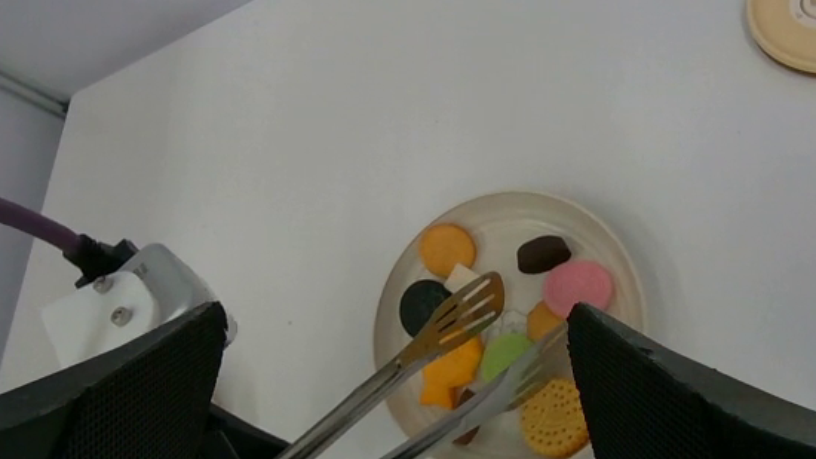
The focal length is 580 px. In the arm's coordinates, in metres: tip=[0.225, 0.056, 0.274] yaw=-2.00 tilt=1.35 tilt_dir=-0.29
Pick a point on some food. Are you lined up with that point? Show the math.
Food: pixel (552, 425)
Where the gripper would land if it went straight down: (619, 419)
Error right in the picture ≈ -0.036 m
Error up in the picture ≈ -0.003 m
Picture right, in the arm's axes = (cos(yaw), sin(yaw)) = (cos(-2.00), sin(-2.00)) = (-0.416, -0.909)
Picture up, in the arm's axes = (-sin(yaw), cos(yaw)) = (0.909, -0.416)
Move = error right * picture right + error up * picture up = -0.036 * (-0.416, -0.909) + (-0.003) * (0.909, -0.416) = (0.012, 0.034) m
Goal = tip + move = (0.225, 0.056) + (0.012, 0.034) = (0.237, 0.090) m
Length of the move = sqrt(0.012^2 + 0.034^2) = 0.036 m
Lined up (within 0.02 m)? 0.036 >= 0.02, so no
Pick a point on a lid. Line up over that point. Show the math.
Lid: pixel (813, 17)
Where the gripper would land if it went straight down: (619, 419)
Error right in the picture ≈ 0.160 m
Error up in the picture ≈ 0.232 m
Picture right, in the arm's axes = (cos(yaw), sin(yaw)) = (cos(-2.00), sin(-2.00)) = (-0.416, -0.909)
Picture up, in the arm's axes = (-sin(yaw), cos(yaw)) = (0.909, -0.416)
Move = error right * picture right + error up * picture up = 0.160 * (-0.416, -0.909) + 0.232 * (0.909, -0.416) = (0.144, -0.242) m
Goal = tip + move = (0.225, 0.056) + (0.144, -0.242) = (0.369, -0.186) m
Length of the move = sqrt(0.144^2 + (-0.242)^2) = 0.282 m
Lined up before the move (within 0.02 m)? 0.282 >= 0.02, so no
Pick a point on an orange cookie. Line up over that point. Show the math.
Orange cookie: pixel (447, 247)
Where the gripper would land if it went straight down: (619, 419)
Error right in the picture ≈ -0.102 m
Error up in the picture ≈ 0.128 m
Picture right, in the arm's axes = (cos(yaw), sin(yaw)) = (cos(-2.00), sin(-2.00)) = (-0.416, -0.909)
Picture up, in the arm's axes = (-sin(yaw), cos(yaw)) = (0.909, -0.416)
Move = error right * picture right + error up * picture up = -0.102 * (-0.416, -0.909) + 0.128 * (0.909, -0.416) = (0.159, 0.039) m
Goal = tip + move = (0.225, 0.056) + (0.159, 0.039) = (0.384, 0.095) m
Length of the move = sqrt(0.159^2 + 0.039^2) = 0.164 m
Lined up before the move (within 0.02 m)? 0.164 >= 0.02, so no
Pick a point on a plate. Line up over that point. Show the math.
Plate: pixel (511, 219)
Where the gripper would land if it went straight down: (619, 419)
Error right in the picture ≈ -0.054 m
Error up in the picture ≈ 0.144 m
Picture right, in the arm's axes = (cos(yaw), sin(yaw)) = (cos(-2.00), sin(-2.00)) = (-0.416, -0.909)
Picture up, in the arm's axes = (-sin(yaw), cos(yaw)) = (0.909, -0.416)
Move = error right * picture right + error up * picture up = -0.054 * (-0.416, -0.909) + 0.144 * (0.909, -0.416) = (0.153, -0.011) m
Goal = tip + move = (0.225, 0.056) + (0.153, -0.011) = (0.378, 0.045) m
Length of the move = sqrt(0.153^2 + (-0.011)^2) = 0.153 m
Lined up before the move (within 0.02 m)? 0.153 >= 0.02, so no
